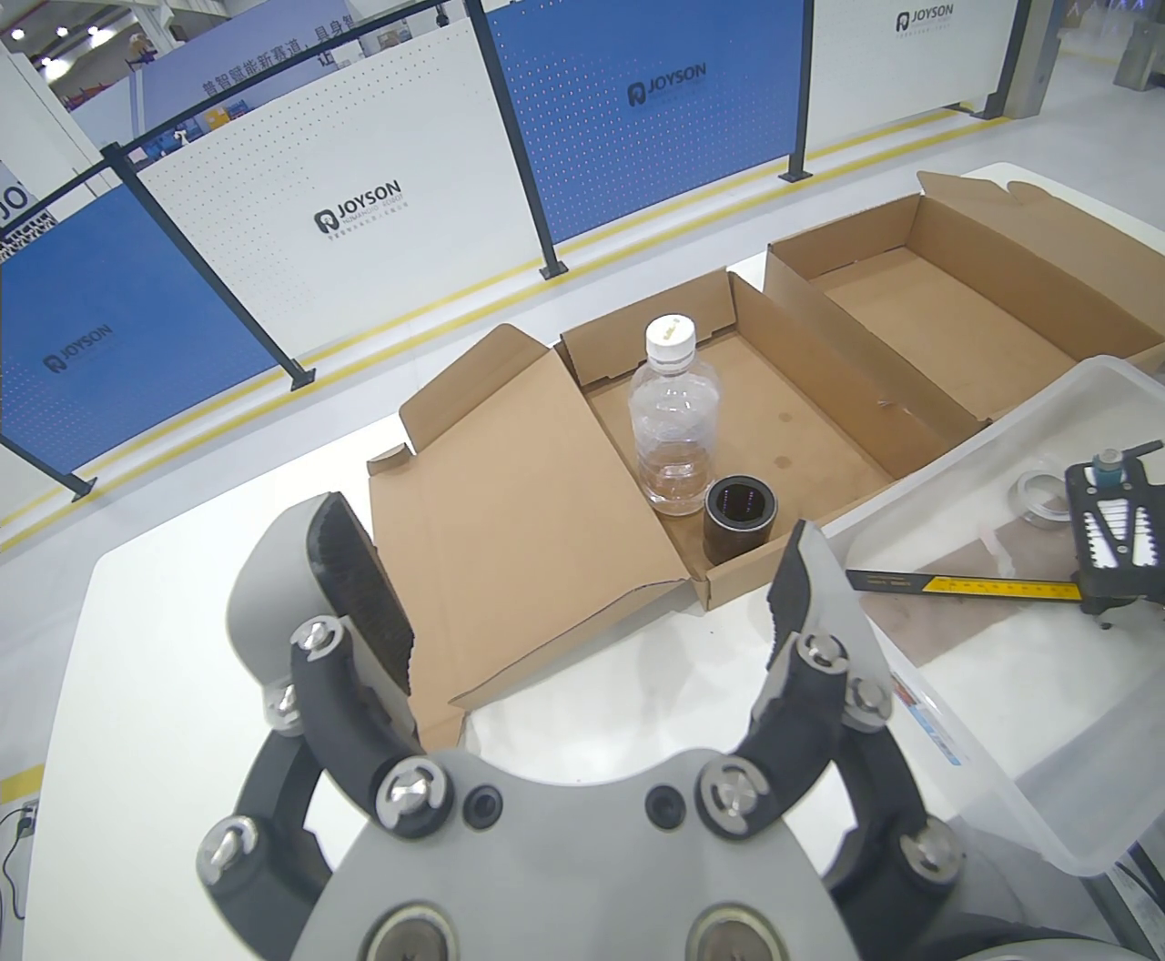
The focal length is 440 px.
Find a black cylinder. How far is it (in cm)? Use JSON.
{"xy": [742, 505], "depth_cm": 33.8}
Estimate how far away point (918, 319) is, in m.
0.46
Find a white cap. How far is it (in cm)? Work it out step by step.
Pixel: (669, 335)
Edges: (671, 315), (671, 371)
Span in pixels = 371 - 315 = 56 px
Physical span ≈ 3.4 cm
Distance = focal length · physical span / span in pixels = 440 · 3.4 / 56 = 26.7 cm
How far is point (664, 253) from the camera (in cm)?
212.1
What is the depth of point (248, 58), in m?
1.41
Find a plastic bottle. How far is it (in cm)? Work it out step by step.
Pixel: (673, 389)
Edges: (631, 411), (716, 418)
Span in pixels = √((716 - 631)² + (418 - 411)²) = 85 px
Physical span ≈ 6.1 cm
Distance = focal length · physical span / span in pixels = 440 · 6.1 / 85 = 31.6 cm
